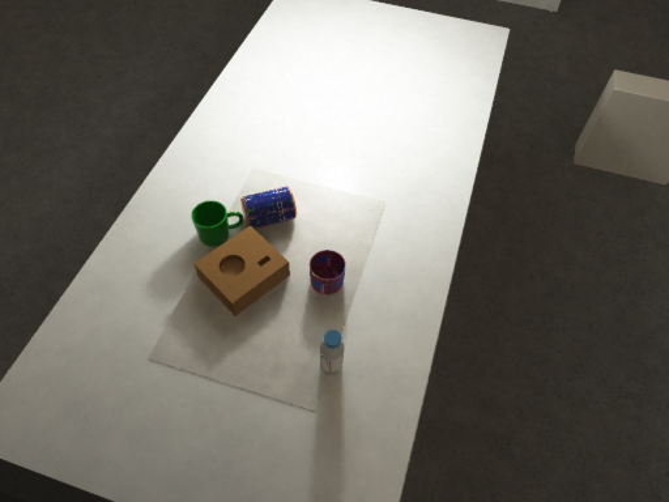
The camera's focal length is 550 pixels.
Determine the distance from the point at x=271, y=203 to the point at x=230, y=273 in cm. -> 17.9
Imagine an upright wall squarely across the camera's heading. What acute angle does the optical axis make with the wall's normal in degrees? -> 55
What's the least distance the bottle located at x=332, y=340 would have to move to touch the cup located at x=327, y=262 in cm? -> 13.0
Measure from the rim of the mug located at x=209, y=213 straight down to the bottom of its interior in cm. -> 6.8
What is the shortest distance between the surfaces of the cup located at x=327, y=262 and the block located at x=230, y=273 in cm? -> 4.2
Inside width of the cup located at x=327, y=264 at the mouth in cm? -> 7.0
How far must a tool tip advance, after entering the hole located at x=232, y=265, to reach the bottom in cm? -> 1.7
